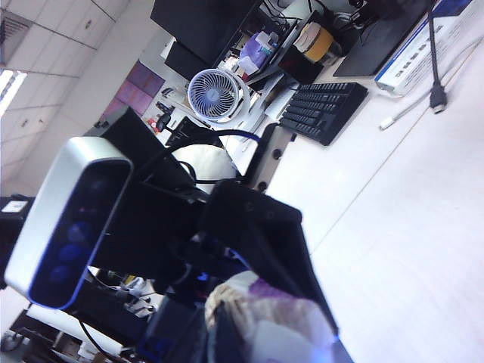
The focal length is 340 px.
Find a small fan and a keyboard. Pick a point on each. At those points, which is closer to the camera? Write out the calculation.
Small fan: pixel (219, 96), depth ≈ 137.8 cm
Keyboard: pixel (320, 109), depth ≈ 76.4 cm
Depths: 76.4 < 137.8
Closer: keyboard
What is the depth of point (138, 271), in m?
0.205
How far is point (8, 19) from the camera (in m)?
3.669
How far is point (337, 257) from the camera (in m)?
0.466
